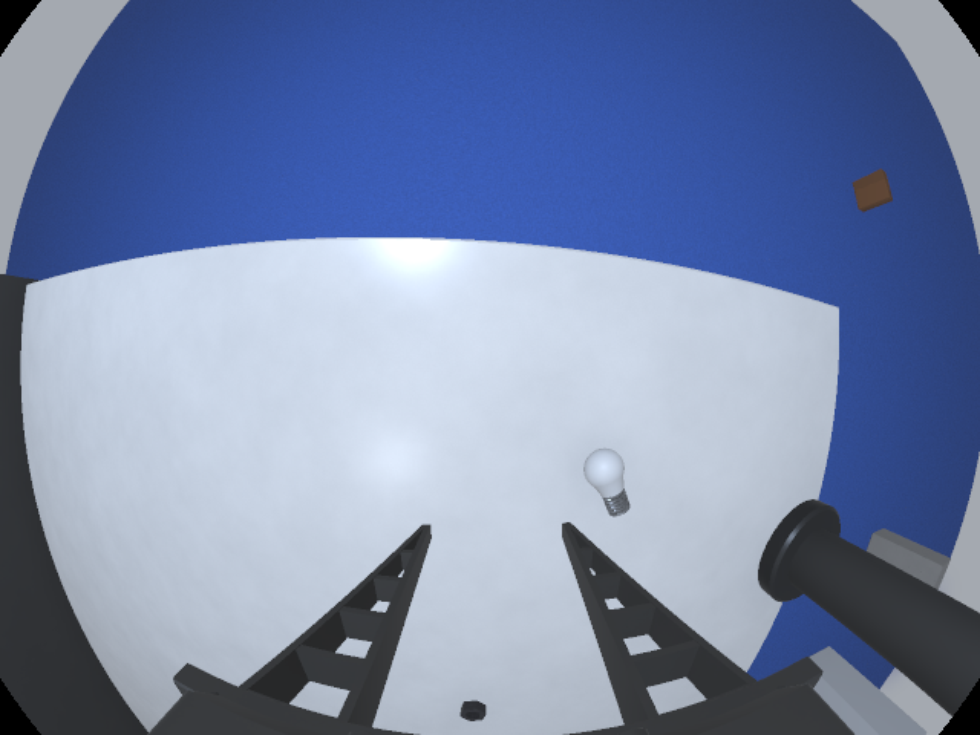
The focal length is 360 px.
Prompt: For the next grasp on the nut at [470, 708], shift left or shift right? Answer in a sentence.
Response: To center on the nut at [470, 708], the arm must translate left.

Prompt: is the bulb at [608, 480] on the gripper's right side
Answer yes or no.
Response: Yes

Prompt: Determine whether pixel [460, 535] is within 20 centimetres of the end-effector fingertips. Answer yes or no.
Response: Yes

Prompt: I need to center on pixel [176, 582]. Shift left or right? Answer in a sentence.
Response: Relative to the end effector, pixel [176, 582] falls on the left.

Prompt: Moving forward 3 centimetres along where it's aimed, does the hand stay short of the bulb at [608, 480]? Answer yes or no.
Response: Yes

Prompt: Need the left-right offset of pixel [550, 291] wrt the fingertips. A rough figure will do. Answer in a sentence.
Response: The side-to-side move that centers the gripper on pixel [550, 291] is 3 centimetres to the right.

